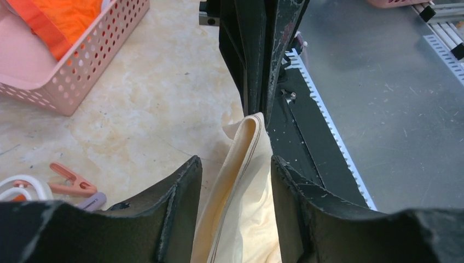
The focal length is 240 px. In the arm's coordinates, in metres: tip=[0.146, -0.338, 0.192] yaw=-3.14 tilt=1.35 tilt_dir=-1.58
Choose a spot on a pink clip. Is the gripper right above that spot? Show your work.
Pink clip: at (81, 188)
Spot straight below the gripper: (235, 162)
Error right in the picture ≈ -0.171 m
Error up in the picture ≈ 0.015 m, ignoring height (the point only appears below the landing spot because of the viewpoint)
Picture right, in the arm's axes = (cos(yaw), sin(yaw)) = (cos(-3.14), sin(-3.14)) = (-1.000, -0.002)
Picture up, in the arm's axes = (-sin(yaw), cos(yaw)) = (0.002, -1.000)
Move = error right * picture right + error up * picture up = -0.171 * (-1.000, -0.002) + 0.015 * (0.002, -1.000) = (0.171, -0.015) m
Target = tip + move = (0.146, -0.338) + (0.171, -0.015) = (0.317, -0.353) m
Length of the move = sqrt(0.171^2 + (-0.015)^2) = 0.172 m
Lined up (within 0.02 m)? 0.172 >= 0.02, so no
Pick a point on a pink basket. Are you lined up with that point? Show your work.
Pink basket: at (47, 83)
Spot straight below the gripper: (235, 162)
Error right in the picture ≈ -0.209 m
Error up in the picture ≈ 0.117 m
Picture right, in the arm's axes = (cos(yaw), sin(yaw)) = (cos(-3.14), sin(-3.14)) = (-1.000, -0.002)
Picture up, in the arm's axes = (-sin(yaw), cos(yaw)) = (0.002, -1.000)
Move = error right * picture right + error up * picture up = -0.209 * (-1.000, -0.002) + 0.117 * (0.002, -1.000) = (0.209, -0.117) m
Target = tip + move = (0.146, -0.338) + (0.209, -0.117) = (0.355, -0.455) m
Length of the move = sqrt(0.209^2 + (-0.117)^2) = 0.240 m
Lined up (within 0.02 m)? 0.240 >= 0.02, so no
